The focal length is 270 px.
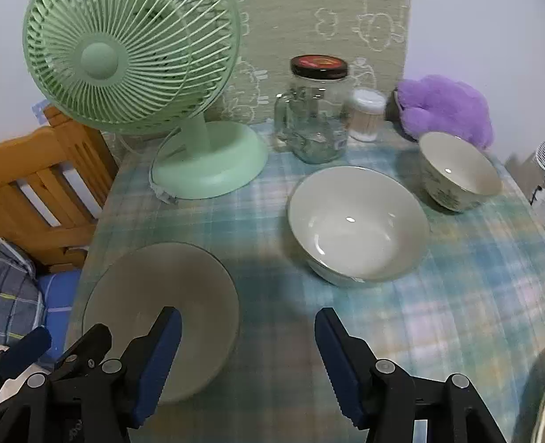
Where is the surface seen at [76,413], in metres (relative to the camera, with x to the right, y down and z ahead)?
(-0.059, 0.058, 0.051)

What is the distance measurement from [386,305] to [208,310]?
0.17 metres

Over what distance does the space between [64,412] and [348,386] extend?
0.09 meters

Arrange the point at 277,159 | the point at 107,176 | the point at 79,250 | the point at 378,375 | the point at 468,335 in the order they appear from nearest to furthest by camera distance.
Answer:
the point at 378,375 < the point at 468,335 < the point at 277,159 < the point at 107,176 < the point at 79,250

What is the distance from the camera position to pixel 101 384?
57mm

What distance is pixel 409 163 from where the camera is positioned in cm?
37.6

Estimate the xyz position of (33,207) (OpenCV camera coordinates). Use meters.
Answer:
(-0.613, -0.052, 0.503)

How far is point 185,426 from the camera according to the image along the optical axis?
0.17 metres

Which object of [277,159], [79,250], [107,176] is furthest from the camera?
[79,250]

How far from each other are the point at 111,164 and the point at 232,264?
36.1 centimetres

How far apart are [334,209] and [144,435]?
276 millimetres

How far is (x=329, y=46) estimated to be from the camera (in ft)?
1.19

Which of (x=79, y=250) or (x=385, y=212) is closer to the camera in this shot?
(x=385, y=212)

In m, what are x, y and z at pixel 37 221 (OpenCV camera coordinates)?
(-0.623, -0.016, 0.526)

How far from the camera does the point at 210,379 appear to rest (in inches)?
5.55

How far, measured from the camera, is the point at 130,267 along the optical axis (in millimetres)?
197

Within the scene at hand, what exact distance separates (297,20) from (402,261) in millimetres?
359

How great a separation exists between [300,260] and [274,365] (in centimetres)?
10.9

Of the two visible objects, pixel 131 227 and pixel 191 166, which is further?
pixel 191 166

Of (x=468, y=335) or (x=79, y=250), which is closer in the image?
(x=468, y=335)

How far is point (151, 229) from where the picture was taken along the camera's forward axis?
1.011ft

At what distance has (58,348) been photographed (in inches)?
18.01

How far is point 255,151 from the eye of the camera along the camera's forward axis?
371mm
